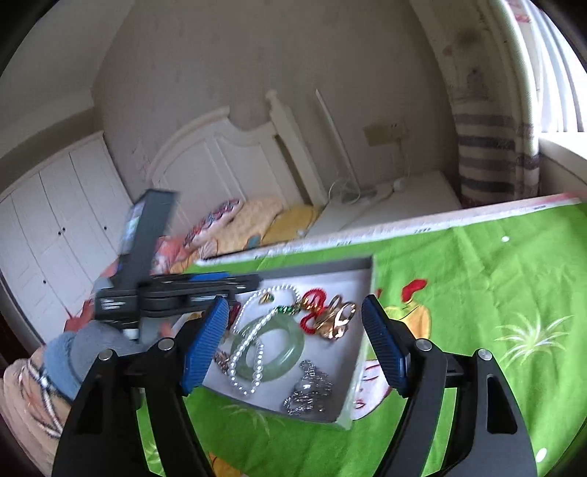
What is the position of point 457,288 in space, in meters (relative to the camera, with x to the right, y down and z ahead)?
(0.153, 0.043, 0.170)

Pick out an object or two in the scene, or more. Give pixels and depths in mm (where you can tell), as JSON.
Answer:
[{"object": "grey-rimmed white tray", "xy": [361, 352], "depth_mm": 139}, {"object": "pearl necklace", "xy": [253, 345]}, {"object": "green patterned cloth", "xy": [477, 294], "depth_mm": 152}, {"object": "white wardrobe", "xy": [55, 228]}, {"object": "red cord charm", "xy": [312, 305]}, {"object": "silver chain", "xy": [308, 393]}]

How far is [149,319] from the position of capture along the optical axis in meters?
0.14

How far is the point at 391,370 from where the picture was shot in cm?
6.9

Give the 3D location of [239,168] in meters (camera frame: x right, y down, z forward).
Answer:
(-0.293, -0.392, 1.121)

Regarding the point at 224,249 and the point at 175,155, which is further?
the point at 175,155

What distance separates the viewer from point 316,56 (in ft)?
2.29

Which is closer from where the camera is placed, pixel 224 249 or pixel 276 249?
pixel 276 249

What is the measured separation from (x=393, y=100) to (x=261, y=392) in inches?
37.91

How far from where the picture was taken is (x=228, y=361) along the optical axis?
0.663 ft

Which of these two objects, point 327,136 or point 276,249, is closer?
point 276,249

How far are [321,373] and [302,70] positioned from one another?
1.03 metres

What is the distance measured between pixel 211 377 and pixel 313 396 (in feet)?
0.42

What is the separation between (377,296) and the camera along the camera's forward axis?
0.22 meters

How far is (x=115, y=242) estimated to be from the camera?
5.642 ft

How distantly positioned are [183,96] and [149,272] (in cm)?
138.6

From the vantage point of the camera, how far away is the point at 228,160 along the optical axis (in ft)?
3.67

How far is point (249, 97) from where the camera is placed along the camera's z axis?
91.9 cm
